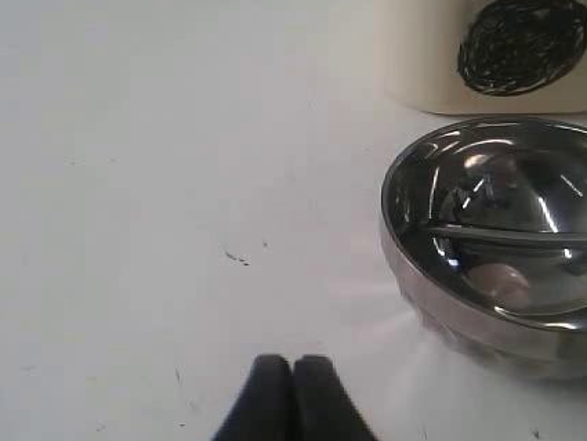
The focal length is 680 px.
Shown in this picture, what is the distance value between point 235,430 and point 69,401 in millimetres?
192

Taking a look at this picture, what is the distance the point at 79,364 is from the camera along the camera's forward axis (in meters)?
0.272

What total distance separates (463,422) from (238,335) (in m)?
0.095

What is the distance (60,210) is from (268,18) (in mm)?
245

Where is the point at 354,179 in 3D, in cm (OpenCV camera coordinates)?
(3.2, -2.2, 36.3)

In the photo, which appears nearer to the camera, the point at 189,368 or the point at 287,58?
the point at 189,368

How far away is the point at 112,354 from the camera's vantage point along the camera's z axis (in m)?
0.276

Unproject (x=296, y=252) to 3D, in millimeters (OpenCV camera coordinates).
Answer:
(1, 15, 320)

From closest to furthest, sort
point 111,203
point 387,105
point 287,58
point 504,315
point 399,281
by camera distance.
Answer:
point 504,315, point 399,281, point 111,203, point 387,105, point 287,58

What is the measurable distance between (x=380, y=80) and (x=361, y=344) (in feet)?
0.645

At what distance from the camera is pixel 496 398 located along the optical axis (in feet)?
0.853

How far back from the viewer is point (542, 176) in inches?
11.14

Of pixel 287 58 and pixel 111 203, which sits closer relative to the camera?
pixel 111 203

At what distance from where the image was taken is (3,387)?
26.5cm

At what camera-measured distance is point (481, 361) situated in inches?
10.72

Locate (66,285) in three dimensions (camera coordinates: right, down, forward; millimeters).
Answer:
(-102, 29, 305)

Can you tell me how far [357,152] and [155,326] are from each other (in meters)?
0.157

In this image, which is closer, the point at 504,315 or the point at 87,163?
the point at 504,315

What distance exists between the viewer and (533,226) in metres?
0.281

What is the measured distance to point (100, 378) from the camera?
10.54 inches

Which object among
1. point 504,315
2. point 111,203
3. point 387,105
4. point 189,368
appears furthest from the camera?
point 387,105

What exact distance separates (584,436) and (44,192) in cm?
27.4

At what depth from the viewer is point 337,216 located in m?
0.340
